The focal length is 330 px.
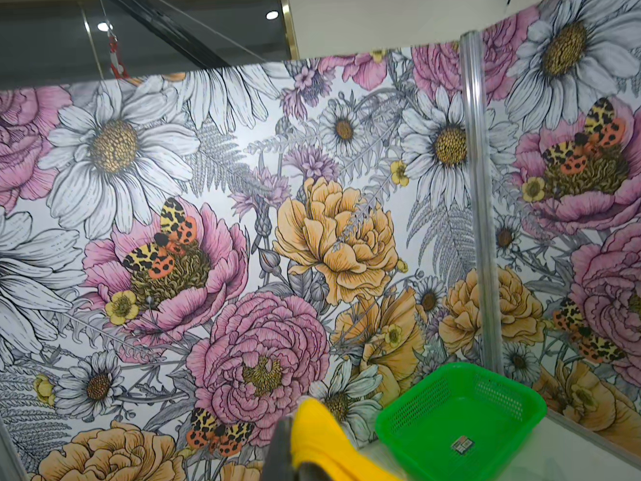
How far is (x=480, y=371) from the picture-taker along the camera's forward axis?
0.951 metres

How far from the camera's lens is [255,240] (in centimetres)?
71.9

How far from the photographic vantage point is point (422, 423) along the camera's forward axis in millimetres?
912

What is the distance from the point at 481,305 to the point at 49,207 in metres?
1.127

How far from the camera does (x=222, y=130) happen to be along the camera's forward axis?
0.666 metres

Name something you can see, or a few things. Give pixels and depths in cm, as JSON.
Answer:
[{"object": "green basket", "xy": [412, 407], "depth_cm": 90.3}]

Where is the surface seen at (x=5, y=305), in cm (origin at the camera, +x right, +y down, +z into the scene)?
(-54.7, 10.6, 52.4)

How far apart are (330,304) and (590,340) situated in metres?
0.631

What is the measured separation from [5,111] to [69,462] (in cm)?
60.7

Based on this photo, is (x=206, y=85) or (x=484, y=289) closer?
(x=206, y=85)

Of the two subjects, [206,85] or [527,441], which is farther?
[527,441]

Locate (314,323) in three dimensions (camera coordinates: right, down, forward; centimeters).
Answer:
(-2.0, 19.1, 80.4)

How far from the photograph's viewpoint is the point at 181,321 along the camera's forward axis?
66.3 centimetres

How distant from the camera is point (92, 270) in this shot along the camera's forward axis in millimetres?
581

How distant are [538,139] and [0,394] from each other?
1.215 meters

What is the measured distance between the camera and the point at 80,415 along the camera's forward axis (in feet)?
1.940

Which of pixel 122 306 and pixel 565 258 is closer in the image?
pixel 122 306

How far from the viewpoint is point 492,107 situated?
901 millimetres
